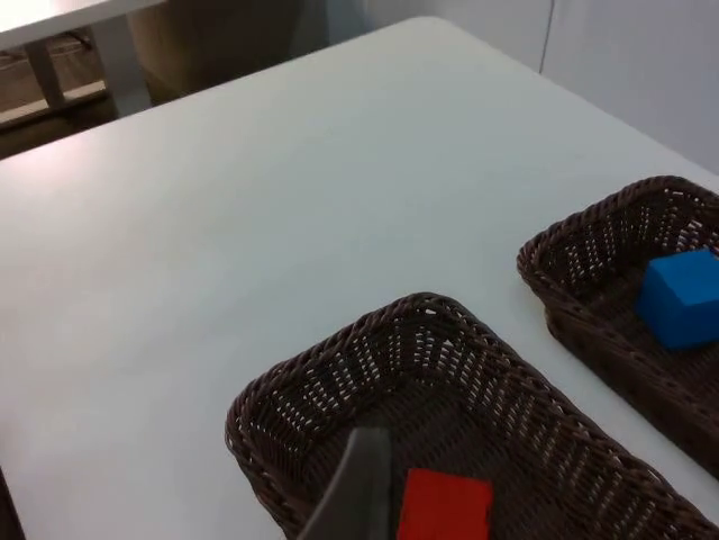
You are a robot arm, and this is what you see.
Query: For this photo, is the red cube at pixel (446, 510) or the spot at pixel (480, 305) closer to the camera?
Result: The red cube at pixel (446, 510).
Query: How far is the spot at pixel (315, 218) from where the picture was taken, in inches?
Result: 26.2 inches.
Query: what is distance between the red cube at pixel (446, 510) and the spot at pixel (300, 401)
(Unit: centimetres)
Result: 13.0 centimetres.
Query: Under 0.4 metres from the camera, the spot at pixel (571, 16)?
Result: No.
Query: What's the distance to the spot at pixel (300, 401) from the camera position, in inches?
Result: 18.7 inches.
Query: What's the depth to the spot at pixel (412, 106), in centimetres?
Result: 80.0 centimetres.
